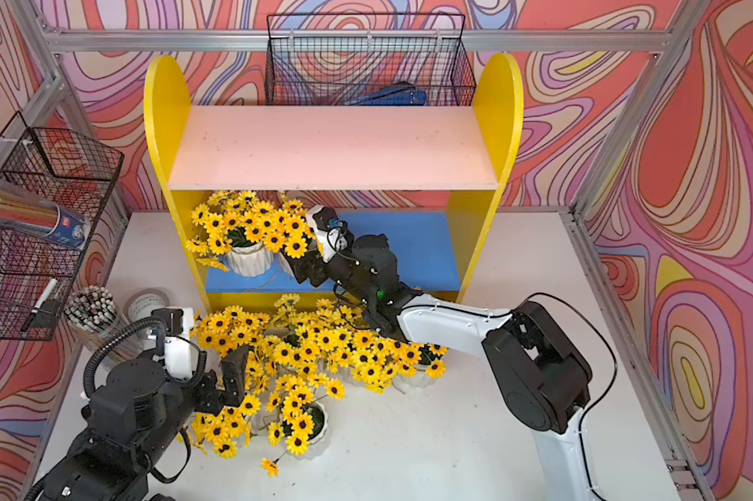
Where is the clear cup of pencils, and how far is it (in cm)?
(94, 313), 81.6 cm
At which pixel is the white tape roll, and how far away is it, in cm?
(141, 303), 102.0 cm
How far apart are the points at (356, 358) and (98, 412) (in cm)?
44.5
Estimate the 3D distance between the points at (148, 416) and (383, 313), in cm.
37.4
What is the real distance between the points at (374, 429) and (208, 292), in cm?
40.3
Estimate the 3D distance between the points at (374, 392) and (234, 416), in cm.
24.1
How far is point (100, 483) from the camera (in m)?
0.461
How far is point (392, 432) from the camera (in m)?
0.869
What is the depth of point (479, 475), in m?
0.829
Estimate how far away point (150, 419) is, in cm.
49.3
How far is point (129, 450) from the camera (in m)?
0.476
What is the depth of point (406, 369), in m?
0.834
